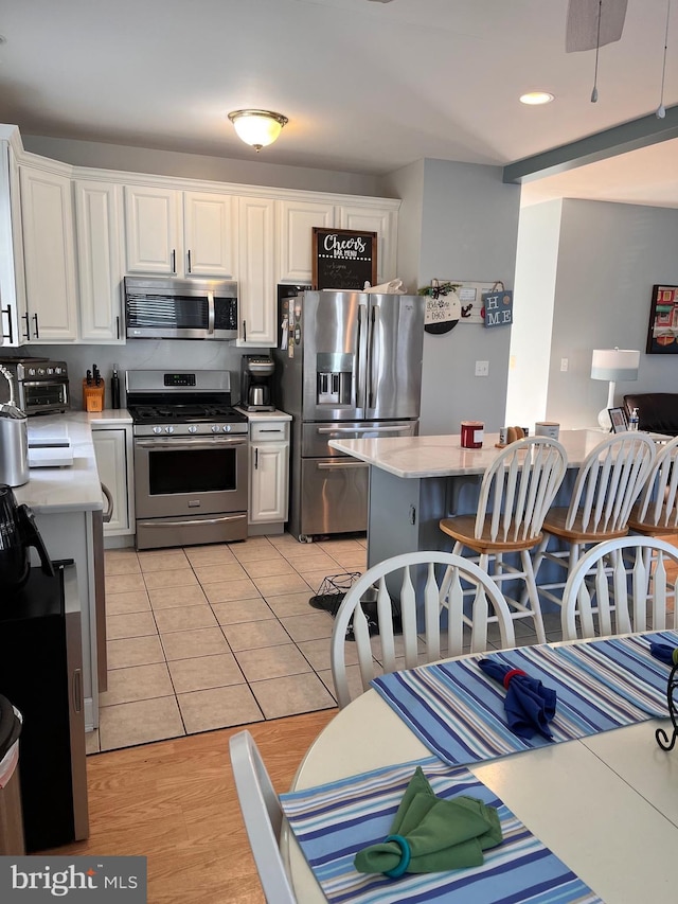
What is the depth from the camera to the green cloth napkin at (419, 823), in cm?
92.8
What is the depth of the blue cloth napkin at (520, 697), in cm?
123.1
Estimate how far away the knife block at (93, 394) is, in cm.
455.9
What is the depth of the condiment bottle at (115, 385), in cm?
479.7
